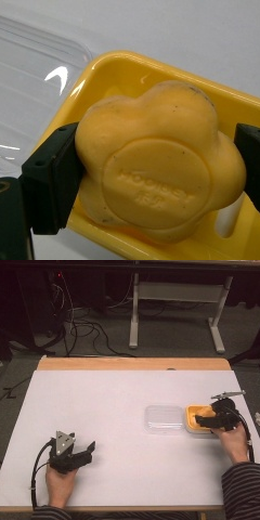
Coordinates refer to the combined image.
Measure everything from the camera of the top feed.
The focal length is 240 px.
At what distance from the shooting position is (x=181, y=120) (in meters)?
0.066

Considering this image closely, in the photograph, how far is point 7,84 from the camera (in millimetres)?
170

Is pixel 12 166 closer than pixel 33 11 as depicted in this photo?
Yes

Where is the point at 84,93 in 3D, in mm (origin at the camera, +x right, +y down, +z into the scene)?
(-24, -19, 125)

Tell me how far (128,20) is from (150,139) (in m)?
0.146

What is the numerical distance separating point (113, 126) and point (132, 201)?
0.082 feet

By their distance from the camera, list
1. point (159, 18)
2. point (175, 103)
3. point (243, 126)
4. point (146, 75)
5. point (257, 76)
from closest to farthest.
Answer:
point (175, 103) < point (243, 126) < point (146, 75) < point (257, 76) < point (159, 18)

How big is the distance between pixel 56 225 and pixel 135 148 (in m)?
0.033

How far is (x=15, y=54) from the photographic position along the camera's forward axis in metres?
0.179

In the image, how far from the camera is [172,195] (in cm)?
7.4

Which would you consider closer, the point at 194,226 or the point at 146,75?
the point at 194,226

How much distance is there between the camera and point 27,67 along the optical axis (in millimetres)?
174

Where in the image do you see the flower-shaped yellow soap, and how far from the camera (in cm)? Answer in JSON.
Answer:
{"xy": [158, 163], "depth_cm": 7.1}

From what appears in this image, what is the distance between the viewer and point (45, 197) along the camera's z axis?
6.8 centimetres

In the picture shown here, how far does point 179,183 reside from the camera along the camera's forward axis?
0.073m

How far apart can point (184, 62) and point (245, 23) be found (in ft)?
0.199

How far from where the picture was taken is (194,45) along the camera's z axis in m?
0.173

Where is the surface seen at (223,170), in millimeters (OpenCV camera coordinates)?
(29, 13, 73)
